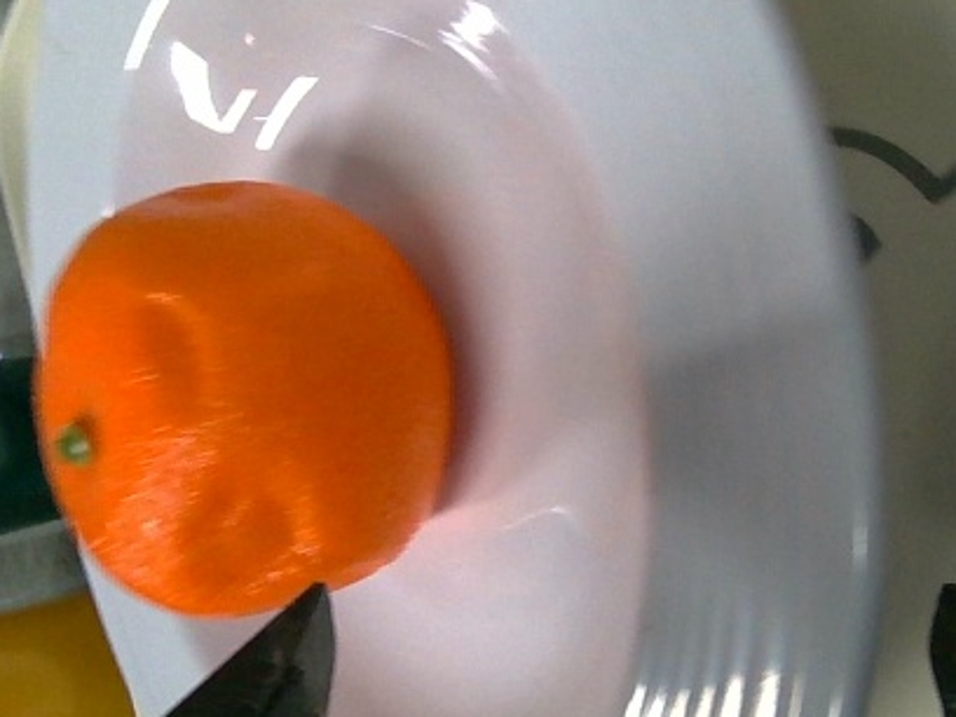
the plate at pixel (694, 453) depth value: 10 centimeters
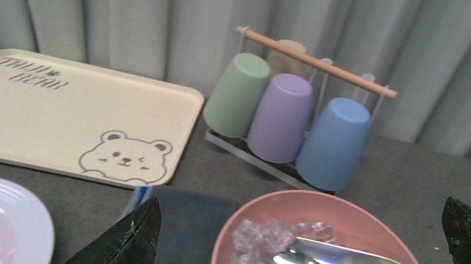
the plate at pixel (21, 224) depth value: 35 centimeters
